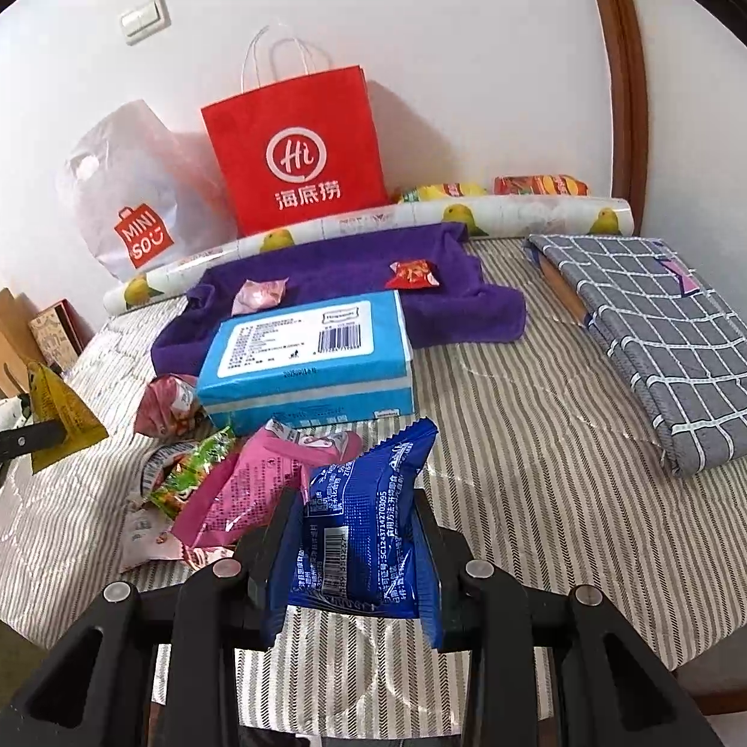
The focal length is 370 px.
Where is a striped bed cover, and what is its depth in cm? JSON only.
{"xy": [544, 466], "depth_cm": 21.8}
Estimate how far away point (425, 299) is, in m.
0.367
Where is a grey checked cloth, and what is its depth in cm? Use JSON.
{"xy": [637, 322], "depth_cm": 24.8}
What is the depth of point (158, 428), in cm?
27.7
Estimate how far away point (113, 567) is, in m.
0.219
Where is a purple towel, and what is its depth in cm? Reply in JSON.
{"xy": [467, 309], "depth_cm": 30.0}
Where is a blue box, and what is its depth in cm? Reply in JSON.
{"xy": [334, 360], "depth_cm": 24.0}
